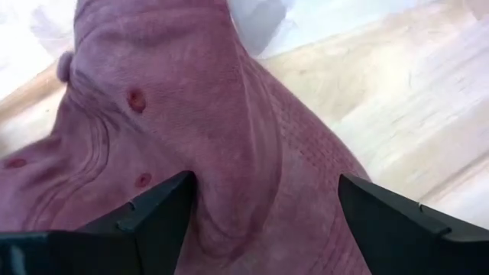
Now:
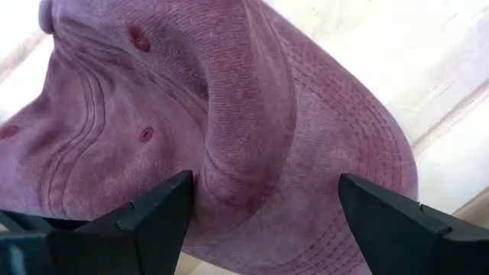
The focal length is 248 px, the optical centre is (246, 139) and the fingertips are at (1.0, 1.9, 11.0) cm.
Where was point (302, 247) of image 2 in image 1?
out of view
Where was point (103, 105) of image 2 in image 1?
[108, 147]
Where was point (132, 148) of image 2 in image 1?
[127, 191]
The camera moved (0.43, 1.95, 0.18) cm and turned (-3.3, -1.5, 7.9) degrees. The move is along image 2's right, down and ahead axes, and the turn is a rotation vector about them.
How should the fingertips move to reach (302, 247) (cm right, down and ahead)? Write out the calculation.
Match in image 1: out of view, so can't triangulate
Depth by eye: about 12.1 cm
Right of the camera = (x - centre x) * depth / focal length = (302 - 246) * 12.1 / 248 = 2.7 cm
Down from the camera = (y - centre y) * depth / focal length = (247 - 139) * 12.1 / 248 = 5.3 cm
Offset = (right, down, depth) - fingertips = (2.7, 5.3, 12.1) - (1.0, 1.9, 11.0) = (1.7, 3.4, 1.1) cm
Between the fingers? no
